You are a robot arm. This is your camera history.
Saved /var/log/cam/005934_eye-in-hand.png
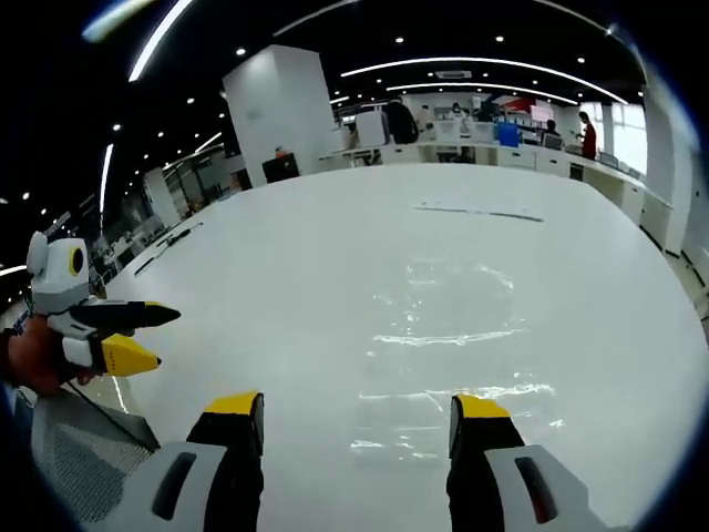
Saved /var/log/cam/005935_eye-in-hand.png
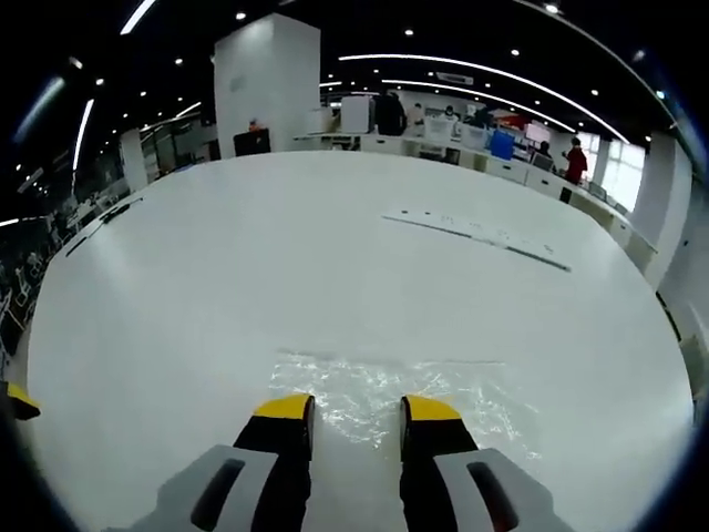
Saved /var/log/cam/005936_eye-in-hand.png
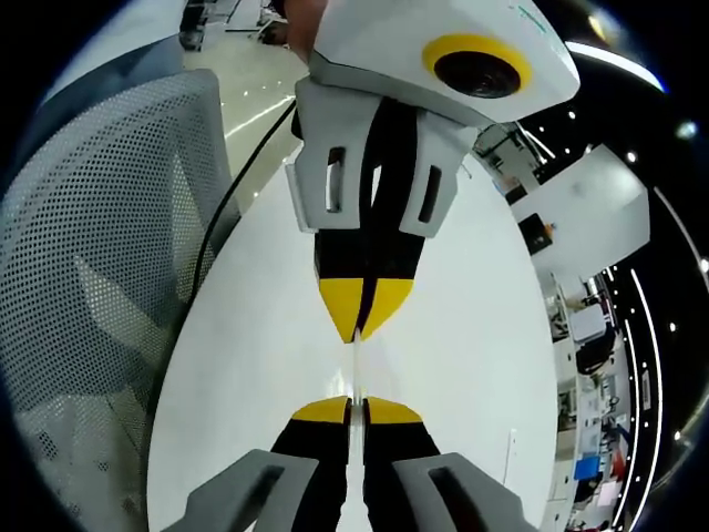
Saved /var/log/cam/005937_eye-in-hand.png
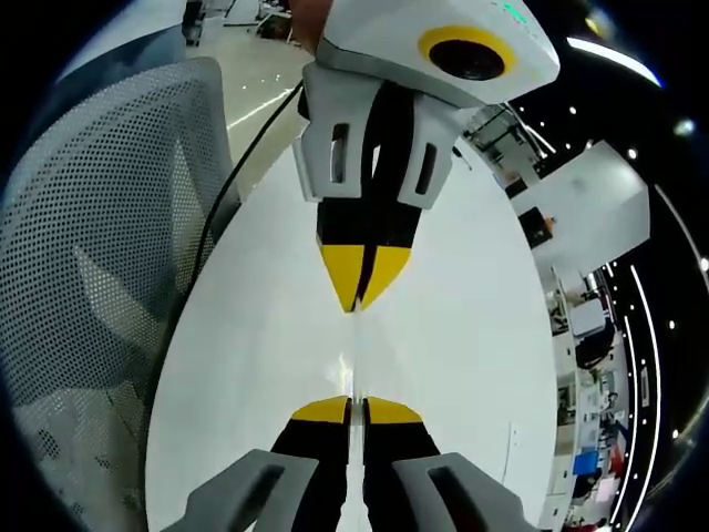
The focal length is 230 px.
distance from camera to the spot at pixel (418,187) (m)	0.109
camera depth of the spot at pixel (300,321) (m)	0.216
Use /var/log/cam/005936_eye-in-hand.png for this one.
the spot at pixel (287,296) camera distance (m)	0.225
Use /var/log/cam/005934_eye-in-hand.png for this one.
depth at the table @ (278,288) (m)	0.339
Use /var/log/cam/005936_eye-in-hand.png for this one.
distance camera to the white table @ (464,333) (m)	0.371
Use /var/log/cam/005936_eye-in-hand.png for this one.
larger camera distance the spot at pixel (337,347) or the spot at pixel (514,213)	spot at pixel (514,213)
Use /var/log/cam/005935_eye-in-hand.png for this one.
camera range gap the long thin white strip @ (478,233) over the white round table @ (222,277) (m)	0.078
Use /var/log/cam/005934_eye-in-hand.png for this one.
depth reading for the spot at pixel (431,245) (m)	0.352
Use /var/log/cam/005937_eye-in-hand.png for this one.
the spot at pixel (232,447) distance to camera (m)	0.136
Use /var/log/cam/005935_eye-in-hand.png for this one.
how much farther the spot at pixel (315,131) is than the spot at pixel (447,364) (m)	1.747
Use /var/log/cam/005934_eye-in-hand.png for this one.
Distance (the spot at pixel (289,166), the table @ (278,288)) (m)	2.371
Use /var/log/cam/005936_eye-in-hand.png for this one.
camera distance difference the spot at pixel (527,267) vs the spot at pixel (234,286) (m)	0.694
